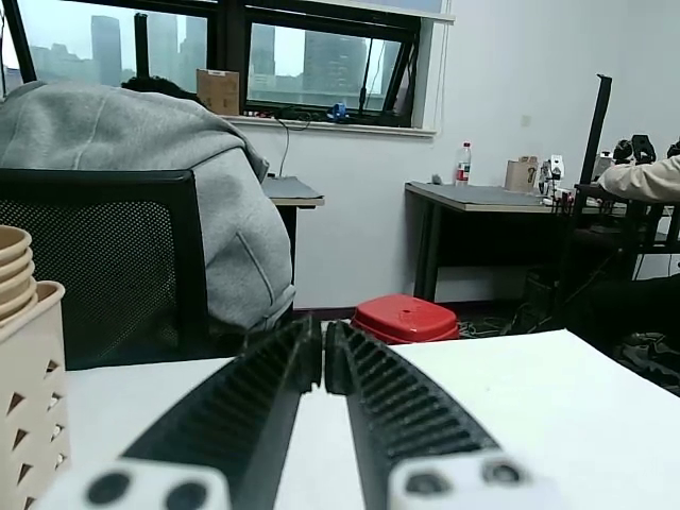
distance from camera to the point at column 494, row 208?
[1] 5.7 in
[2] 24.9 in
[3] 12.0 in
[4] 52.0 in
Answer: [4]
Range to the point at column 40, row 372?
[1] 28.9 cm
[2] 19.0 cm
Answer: [2]
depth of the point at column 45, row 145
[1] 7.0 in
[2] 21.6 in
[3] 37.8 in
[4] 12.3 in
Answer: [2]
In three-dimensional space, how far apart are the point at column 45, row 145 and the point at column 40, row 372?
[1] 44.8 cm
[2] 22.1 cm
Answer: [1]
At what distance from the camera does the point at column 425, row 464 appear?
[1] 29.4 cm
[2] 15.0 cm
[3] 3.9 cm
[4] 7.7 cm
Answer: [4]
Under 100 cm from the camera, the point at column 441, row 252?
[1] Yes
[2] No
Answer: [2]
